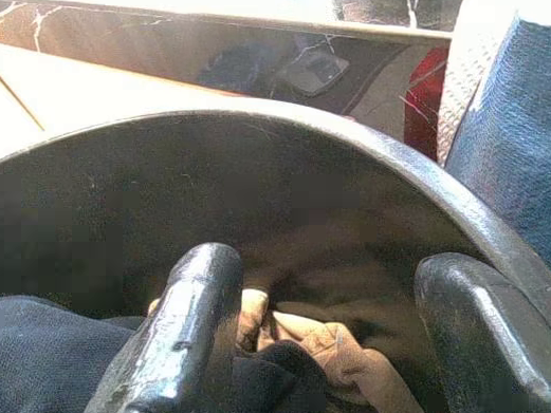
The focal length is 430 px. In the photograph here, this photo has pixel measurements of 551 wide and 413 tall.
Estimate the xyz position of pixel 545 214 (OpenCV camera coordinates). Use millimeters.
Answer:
(143, 4, 222)

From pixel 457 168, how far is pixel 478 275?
241mm

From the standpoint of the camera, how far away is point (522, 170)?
0.724ft

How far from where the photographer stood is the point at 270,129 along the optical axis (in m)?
0.160

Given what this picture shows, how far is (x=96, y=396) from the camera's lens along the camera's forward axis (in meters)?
0.063

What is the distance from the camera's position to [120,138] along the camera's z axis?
197mm

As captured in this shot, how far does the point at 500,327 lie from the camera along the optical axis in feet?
0.214

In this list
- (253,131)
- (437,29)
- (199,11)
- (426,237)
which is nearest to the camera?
(426,237)

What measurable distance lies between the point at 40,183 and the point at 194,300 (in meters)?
0.176

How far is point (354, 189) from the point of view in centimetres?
15.1

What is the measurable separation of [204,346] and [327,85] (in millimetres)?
384

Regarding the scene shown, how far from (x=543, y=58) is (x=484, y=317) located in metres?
0.159

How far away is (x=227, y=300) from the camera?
84mm

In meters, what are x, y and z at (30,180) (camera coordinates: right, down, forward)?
(-0.117, -0.012, 0.212)

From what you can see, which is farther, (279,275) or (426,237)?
(279,275)

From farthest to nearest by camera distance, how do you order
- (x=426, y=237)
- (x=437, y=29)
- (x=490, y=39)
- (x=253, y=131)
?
(x=437, y=29)
(x=490, y=39)
(x=253, y=131)
(x=426, y=237)

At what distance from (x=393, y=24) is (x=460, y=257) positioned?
29.5cm

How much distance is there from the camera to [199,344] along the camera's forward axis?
0.065 meters

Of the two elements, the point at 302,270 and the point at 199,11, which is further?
the point at 199,11

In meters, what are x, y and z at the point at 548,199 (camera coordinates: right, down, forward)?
(0.141, -0.004, 0.215)

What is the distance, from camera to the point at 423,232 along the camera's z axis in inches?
5.01

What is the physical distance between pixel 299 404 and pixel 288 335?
5.7 cm

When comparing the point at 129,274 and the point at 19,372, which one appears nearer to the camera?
the point at 19,372
